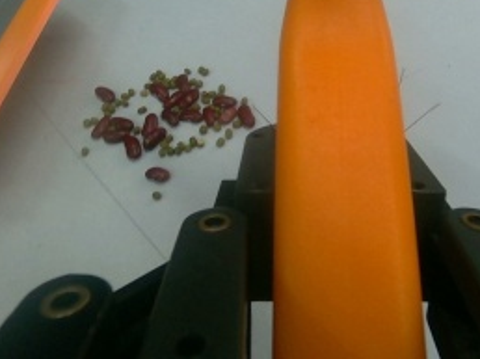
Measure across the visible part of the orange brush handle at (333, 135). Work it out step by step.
True size ~ 2.4 cm
Opposite edges: (278, 135), (402, 135)
Size in the image = 402 - 278 = 124 px
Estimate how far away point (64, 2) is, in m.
0.314
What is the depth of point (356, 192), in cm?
7.1
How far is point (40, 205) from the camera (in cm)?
21.7
